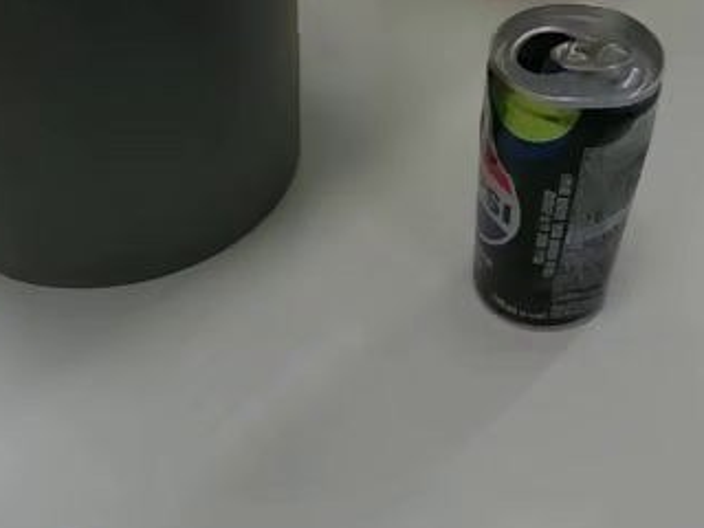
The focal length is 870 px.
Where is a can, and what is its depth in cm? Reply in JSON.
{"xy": [568, 122], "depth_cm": 24.7}
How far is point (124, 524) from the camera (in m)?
0.276
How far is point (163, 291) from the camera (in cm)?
33.4
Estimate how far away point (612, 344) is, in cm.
31.9
